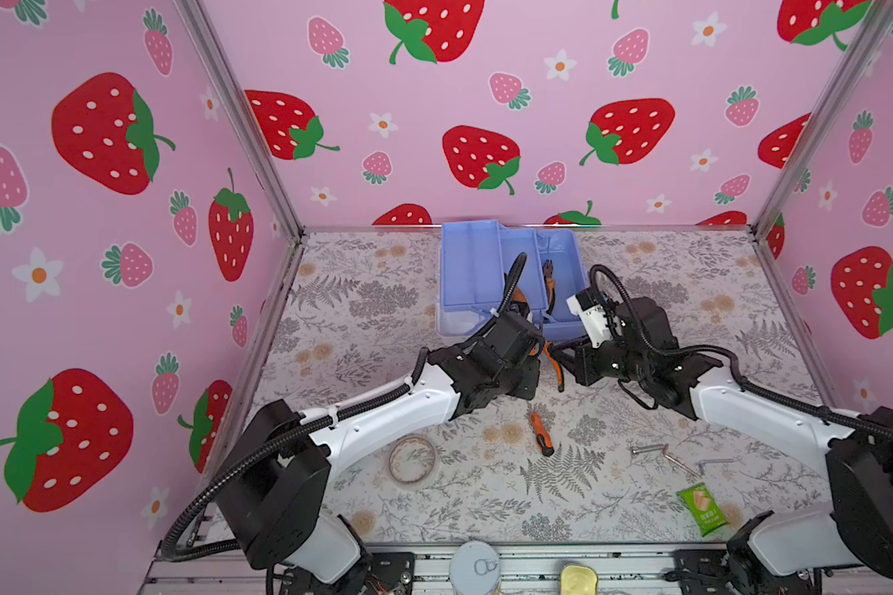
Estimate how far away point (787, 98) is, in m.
1.014
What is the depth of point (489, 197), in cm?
120.6
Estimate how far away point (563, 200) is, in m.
1.209
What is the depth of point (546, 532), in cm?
80.5
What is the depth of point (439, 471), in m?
0.863
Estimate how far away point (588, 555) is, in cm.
79.0
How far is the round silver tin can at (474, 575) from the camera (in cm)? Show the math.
Edges: (449, 575), (499, 575)
Real span: about 7.2 cm
Span in pixels = 499 - 449 = 50 px
Focal length: about 490 px
Depth = focal length * real span / span in pixels = 490 * 7.2 / 50 = 70.6 cm
